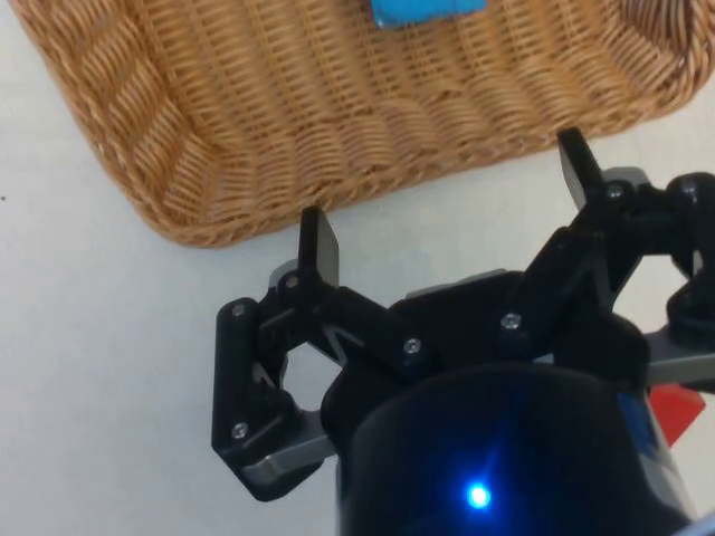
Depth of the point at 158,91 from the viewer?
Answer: Roughly 36.7cm
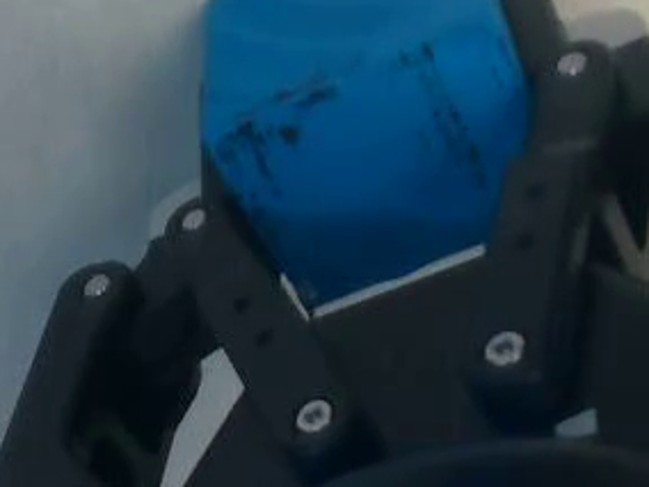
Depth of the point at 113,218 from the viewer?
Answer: Roughly 28.1cm
